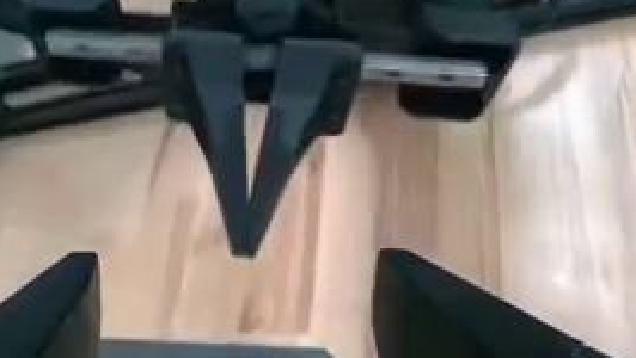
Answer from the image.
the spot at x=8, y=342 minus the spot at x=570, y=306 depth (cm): -32.6
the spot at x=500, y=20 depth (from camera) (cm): 30.0
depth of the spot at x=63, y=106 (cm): 62.0
